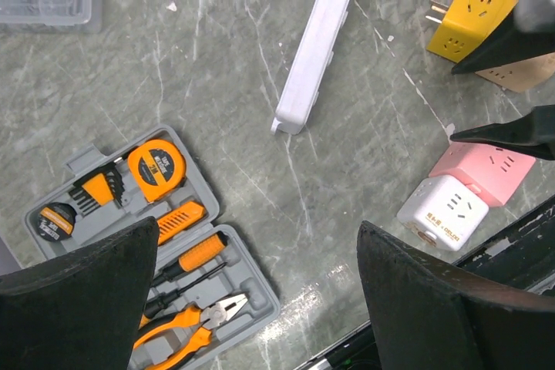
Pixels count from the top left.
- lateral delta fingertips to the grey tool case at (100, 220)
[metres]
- left 0.189 metres
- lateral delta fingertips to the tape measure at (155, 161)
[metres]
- left 0.122 metres
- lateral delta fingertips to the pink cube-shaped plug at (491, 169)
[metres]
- right 0.217 metres
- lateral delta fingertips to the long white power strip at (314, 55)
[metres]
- right 0.044 metres
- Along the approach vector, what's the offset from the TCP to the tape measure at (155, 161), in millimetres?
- about 169 millimetres
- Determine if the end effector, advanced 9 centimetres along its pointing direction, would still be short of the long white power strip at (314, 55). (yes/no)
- yes
